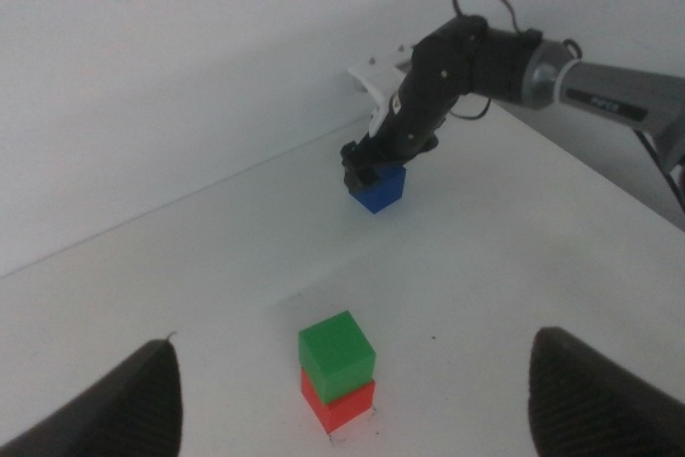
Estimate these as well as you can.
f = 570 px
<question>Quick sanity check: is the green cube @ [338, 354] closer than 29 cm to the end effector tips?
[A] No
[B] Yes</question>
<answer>A</answer>
